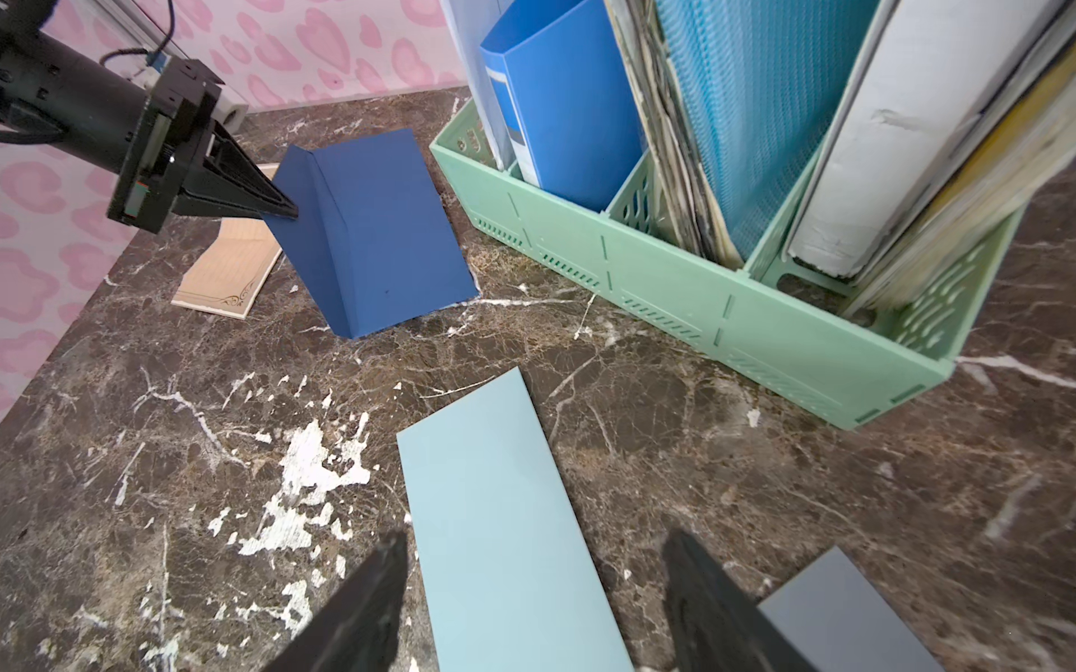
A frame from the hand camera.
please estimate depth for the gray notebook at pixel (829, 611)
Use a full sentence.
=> In this image, the depth of the gray notebook at pixel (829, 611) is roughly 19.0 cm.
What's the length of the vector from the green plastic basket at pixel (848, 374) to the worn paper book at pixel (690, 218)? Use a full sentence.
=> The distance separating the green plastic basket at pixel (848, 374) and the worn paper book at pixel (690, 218) is roughly 10.5 cm.
